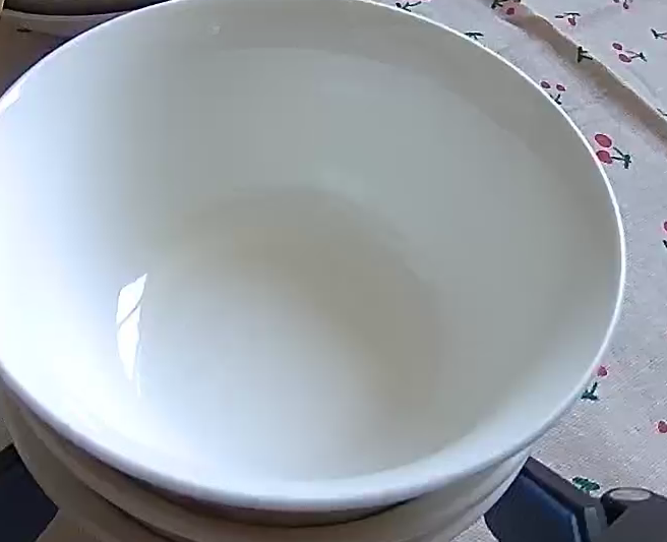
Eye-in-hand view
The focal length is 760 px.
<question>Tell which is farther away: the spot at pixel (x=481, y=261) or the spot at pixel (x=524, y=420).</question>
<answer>My answer is the spot at pixel (x=481, y=261).</answer>
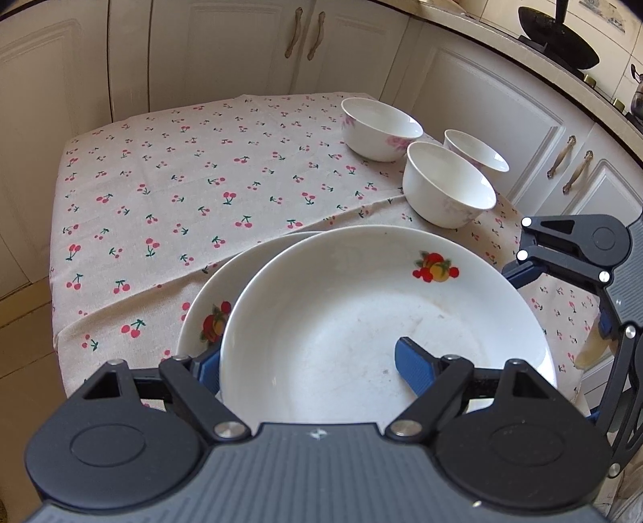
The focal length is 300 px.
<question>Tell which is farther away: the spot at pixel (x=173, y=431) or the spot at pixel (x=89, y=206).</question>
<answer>My answer is the spot at pixel (x=89, y=206).</answer>
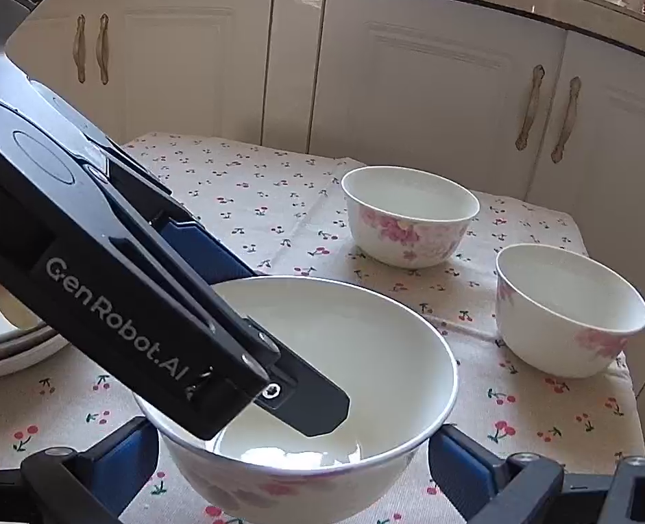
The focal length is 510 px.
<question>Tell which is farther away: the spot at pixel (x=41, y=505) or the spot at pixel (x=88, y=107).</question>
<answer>My answer is the spot at pixel (x=88, y=107).</answer>
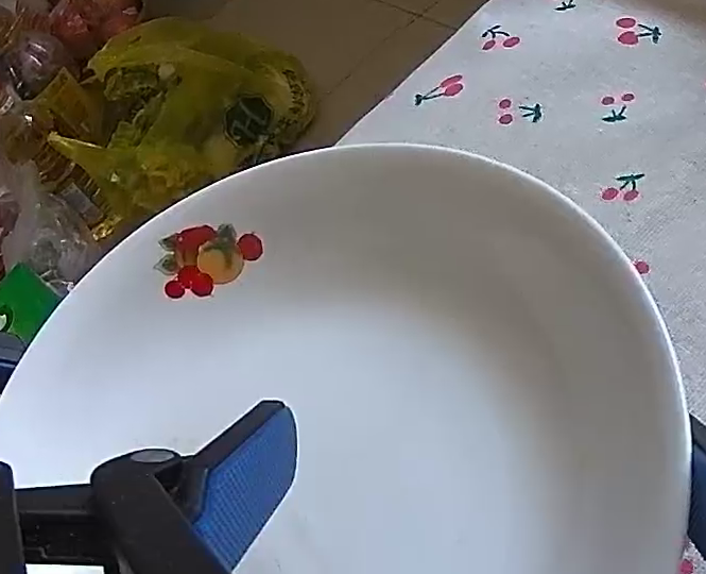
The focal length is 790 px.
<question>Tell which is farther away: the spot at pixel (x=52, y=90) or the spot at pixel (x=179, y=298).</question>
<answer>My answer is the spot at pixel (x=52, y=90).</answer>
